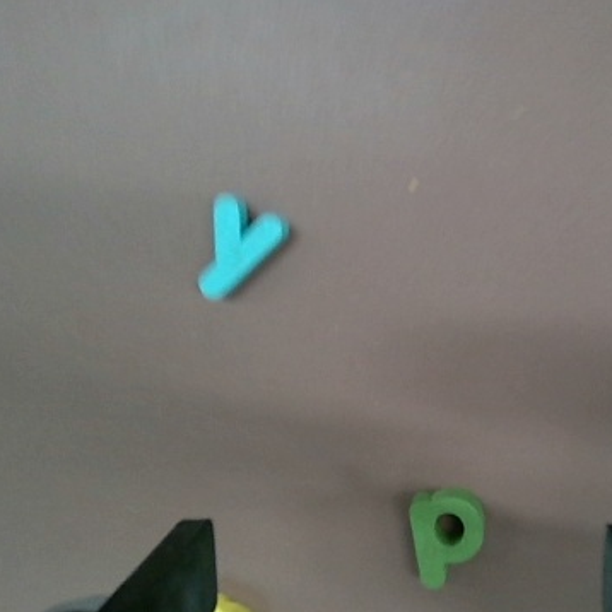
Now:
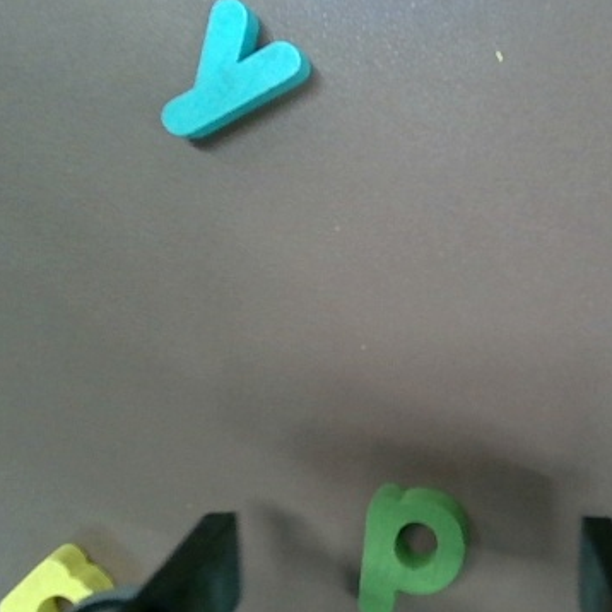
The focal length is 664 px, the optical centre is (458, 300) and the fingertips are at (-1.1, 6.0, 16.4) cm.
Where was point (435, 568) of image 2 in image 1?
[466, 542]
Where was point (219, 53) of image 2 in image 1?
[226, 234]
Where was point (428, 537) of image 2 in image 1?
[457, 522]
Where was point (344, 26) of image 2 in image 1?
[305, 194]
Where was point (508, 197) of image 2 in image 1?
[446, 275]
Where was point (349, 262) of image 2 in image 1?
[350, 348]
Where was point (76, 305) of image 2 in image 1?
[173, 425]
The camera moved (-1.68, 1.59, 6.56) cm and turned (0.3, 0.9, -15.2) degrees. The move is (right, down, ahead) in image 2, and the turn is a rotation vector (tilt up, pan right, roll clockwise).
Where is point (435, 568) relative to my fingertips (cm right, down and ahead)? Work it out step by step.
Same point in image 1: (466, 542)
Lens distortion: small
With the camera's turn undone = (466, 542) rotated by (-0.3, -0.9, 15.2) degrees = (391, 538)
Shift in x = 391 - 435 = -44 px
Pixels from centre = 391 - 458 = -67 px
Depth = (focal length × move right - pixels from centre × move ahead) / shift = (664 × (-1.68) - (-67) × 6.56) / (-44) = (-1115.52 - (-439.52)) / (-44) = -676 / (-44) = 15.4 cm
Right of the camera = (x - centre x) × depth / focal length = (435 - 458) × 15.4 / 664 = -0.5 cm
Down from the camera = (y - centre y) × depth / focal length = (568 - 300) × 15.4 / 664 = 6.2 cm
Offset = (right, down, depth) - fingertips = (-0.5, 6.2, 15.4) - (-1.1, 6.0, 16.4) = (0.6, 0.2, -1.0) cm
Would the fingertips close on that exact spot? yes
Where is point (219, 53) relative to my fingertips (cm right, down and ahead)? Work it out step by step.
Same point in image 1: (226, 234)
Lens distortion: small
With the camera's turn undone = (226, 234) rotated by (-0.3, -0.9, 15.2) degrees = (240, 177)
Shift in y = 177 - 53 = 124 px
Pixels from centre = 177 - 300 = -123 px
Depth = (focal length × move down - pixels from centre × move ahead) / shift = (664 × 1.59 - (-123) × 6.56) / 124 = (1055.76 - (-806.88)) / 124 = 1862.64 / 124 = 15.0 cm
Right of the camera = (x - centre x) × depth / focal length = (219 - 458) × 15.0 / 664 = -5.4 cm
Down from the camera = (y - centre y) × depth / focal length = (53 - 300) × 15.0 / 664 = -5.6 cm
Offset = (right, down, depth) - fingertips = (-5.4, -5.6, 15.0) - (-1.1, 6.0, 16.4) = (-4.3, -11.6, -1.4) cm
Would the fingertips close on that exact spot? no
